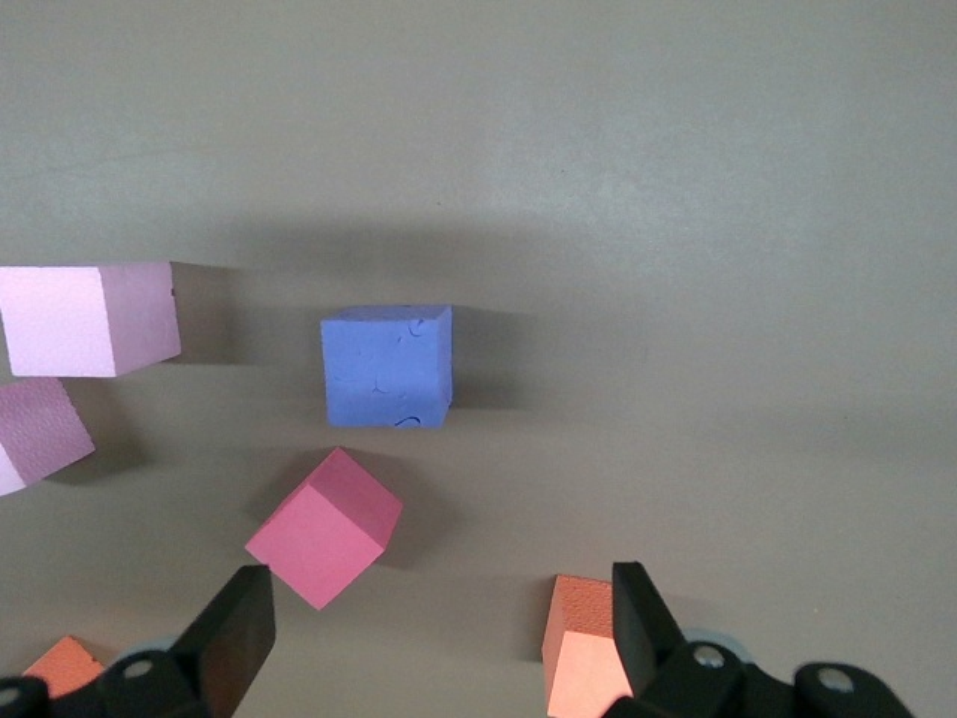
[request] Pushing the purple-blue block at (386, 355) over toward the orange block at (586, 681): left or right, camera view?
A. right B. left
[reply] A
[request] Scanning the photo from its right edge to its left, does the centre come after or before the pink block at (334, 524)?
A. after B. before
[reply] B
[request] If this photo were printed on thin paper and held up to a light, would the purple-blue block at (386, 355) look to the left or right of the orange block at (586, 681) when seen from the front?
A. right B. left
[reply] B
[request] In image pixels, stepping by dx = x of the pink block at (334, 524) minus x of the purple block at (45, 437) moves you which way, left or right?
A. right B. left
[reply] A
